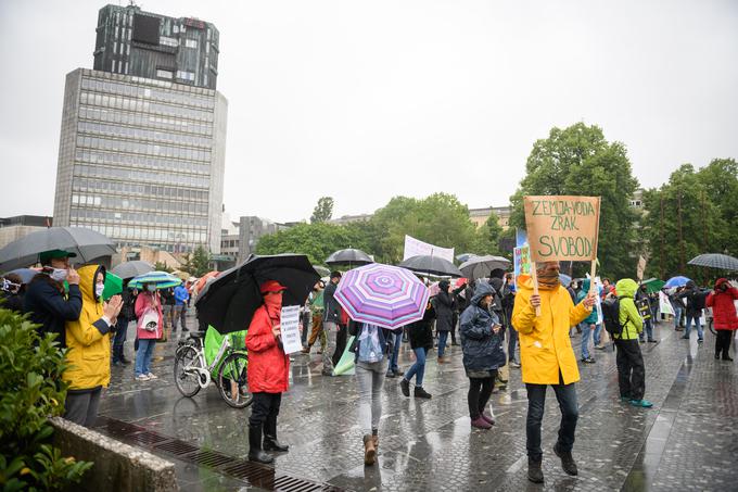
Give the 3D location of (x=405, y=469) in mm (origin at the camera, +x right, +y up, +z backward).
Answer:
(371, -2283, -4969)

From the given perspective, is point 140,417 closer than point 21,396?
No

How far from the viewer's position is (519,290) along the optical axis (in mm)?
5055

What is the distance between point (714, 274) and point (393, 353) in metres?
37.6

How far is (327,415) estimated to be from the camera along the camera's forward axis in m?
7.11

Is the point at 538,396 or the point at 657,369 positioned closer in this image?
the point at 538,396

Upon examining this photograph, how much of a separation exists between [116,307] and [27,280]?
5931mm

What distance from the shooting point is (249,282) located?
5.40 meters

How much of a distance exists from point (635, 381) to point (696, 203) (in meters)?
43.3

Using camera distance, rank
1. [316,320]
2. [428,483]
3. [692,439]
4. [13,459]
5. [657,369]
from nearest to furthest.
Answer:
[13,459]
[428,483]
[692,439]
[657,369]
[316,320]

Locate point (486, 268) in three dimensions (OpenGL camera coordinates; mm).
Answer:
(3411, -660, -14094)

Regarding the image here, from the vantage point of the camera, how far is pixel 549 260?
4641 millimetres

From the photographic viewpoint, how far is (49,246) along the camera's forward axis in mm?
4754

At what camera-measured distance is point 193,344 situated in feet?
27.5

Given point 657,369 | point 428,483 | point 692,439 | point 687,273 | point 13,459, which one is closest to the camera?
point 13,459

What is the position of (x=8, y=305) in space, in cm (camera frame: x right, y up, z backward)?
(-590, -98, -795)

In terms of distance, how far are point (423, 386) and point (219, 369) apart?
3831 millimetres

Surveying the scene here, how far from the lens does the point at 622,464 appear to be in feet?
16.8

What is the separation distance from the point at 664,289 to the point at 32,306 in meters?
26.0

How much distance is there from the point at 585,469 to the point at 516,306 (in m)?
1.82

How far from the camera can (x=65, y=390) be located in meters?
3.04

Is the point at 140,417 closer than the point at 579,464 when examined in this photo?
No

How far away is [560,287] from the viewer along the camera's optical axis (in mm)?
5043
